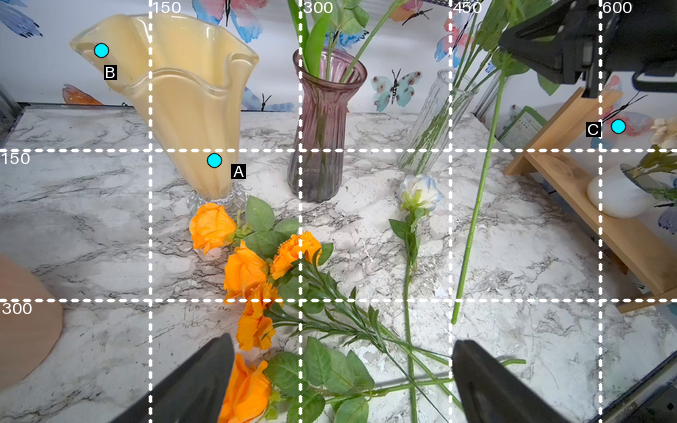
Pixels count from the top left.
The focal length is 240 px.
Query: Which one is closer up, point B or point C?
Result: Point B
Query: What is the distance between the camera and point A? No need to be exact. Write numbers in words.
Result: Twenty-nine centimetres
